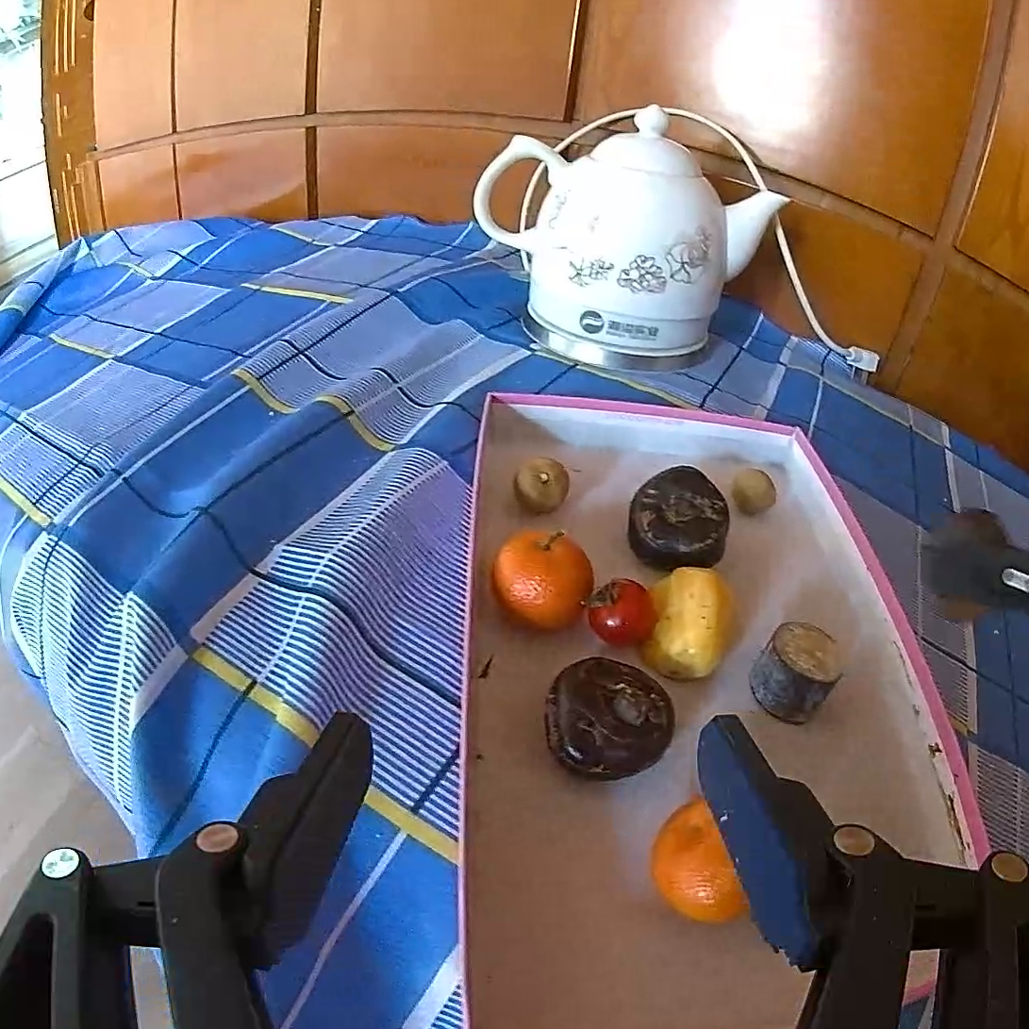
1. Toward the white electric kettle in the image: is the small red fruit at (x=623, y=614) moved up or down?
Up
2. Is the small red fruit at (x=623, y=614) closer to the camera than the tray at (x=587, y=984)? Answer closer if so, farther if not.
Farther
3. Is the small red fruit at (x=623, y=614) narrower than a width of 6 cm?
Yes
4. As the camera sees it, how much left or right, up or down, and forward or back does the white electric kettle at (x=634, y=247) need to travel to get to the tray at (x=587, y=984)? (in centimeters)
5 cm left, then 34 cm down, then 20 cm back
